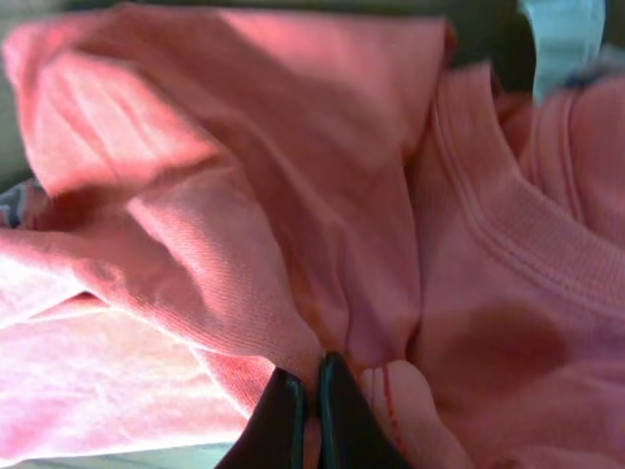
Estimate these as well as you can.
**Question:** how far behind the surface at (538, 55), depth-wise, is the surface at (9, 192)? Roughly is fine.
**Answer:** ~76 mm

**Question:** how far behind the surface at (284, 420), depth-wise, is the surface at (25, 399)? Roughly is fine.
**Answer:** ~211 mm

**Question:** how far behind the surface at (564, 51), depth-wise, is the surface at (156, 339)? Roughly is fine.
**Answer:** ~85 mm

**Question:** What's the range from the camera to the surface at (349, 426)? Roughly is fine.
**Answer:** ~65 mm

**Question:** If I drew a straight line from the surface at (9, 192) to the surface at (564, 51), how long would it be? Roughly is fine.
**Answer:** ~279 mm

**Question:** How much is the distance from the surface at (156, 339) to the surface at (538, 55)? Roughly is fine.
**Answer:** ~231 mm

